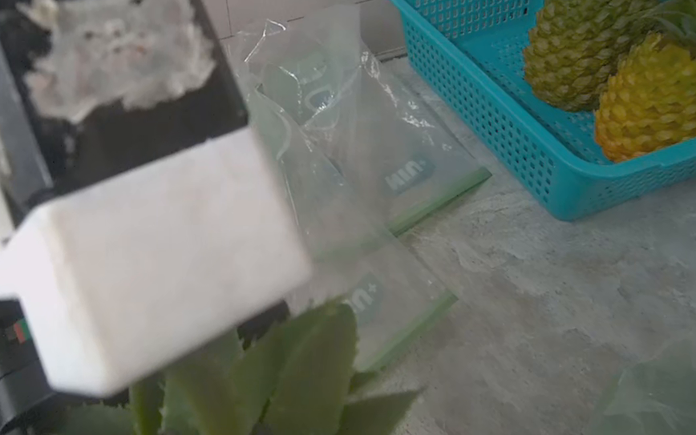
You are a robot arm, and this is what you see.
How far away does pixel column 433, row 424 sit from the point where this was shot? Round it. Around 48 centimeters
What's the depth to pixel column 577, row 135? Round it. Around 66 centimeters
Estimate the distance that separates pixel column 600, row 171 and pixel column 433, row 424. Round it. Around 24 centimeters
Estimate how far from the lens pixel column 427, row 324 is. Round it. Around 52 centimeters
Along the viewing direction, how far away is pixel column 551, row 167? Round it. Around 56 centimeters
In this picture, how far from the camera is pixel column 600, row 171? Round it. Around 52 centimeters
how far away is pixel column 515, row 389 from the camera in this shot
Round it. Around 51 centimeters
So how far away from us is pixel column 275, row 223 in this picture? Round it. Around 8 centimeters
